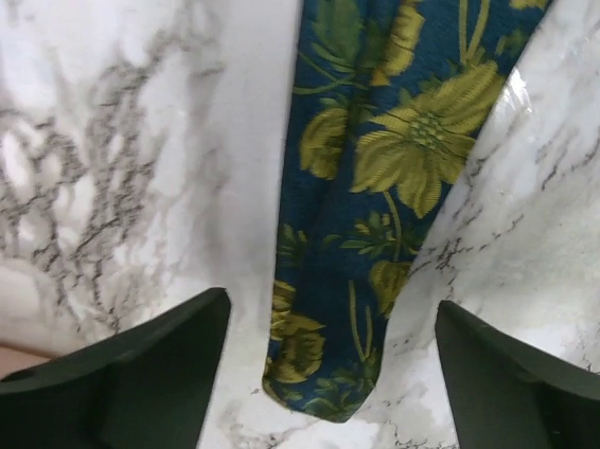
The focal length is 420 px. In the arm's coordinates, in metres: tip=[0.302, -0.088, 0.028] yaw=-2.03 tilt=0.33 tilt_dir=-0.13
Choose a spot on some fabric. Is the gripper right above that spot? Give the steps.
Fabric: pixel (399, 79)
Spot straight below the gripper: (324, 311)
Offset right in the picture ≈ 0.022 m
Offset up in the picture ≈ 0.077 m
Picture right, in the arm's axes = (cos(yaw), sin(yaw)) = (cos(-2.03), sin(-2.03)) = (-0.443, -0.896)
Picture up, in the arm's axes = (-sin(yaw), cos(yaw)) = (0.896, -0.443)
Move = offset right × picture right + offset up × picture up = 0.022 × (-0.443, -0.896) + 0.077 × (0.896, -0.443) = (0.059, -0.054) m
New position = tip + move = (0.302, -0.088) + (0.059, -0.054) = (0.361, -0.142) m
Distance to move = √(0.059² + (-0.054)²) = 0.080 m
Lined up (within 0.02 m)? 0.080 ≥ 0.02, so no
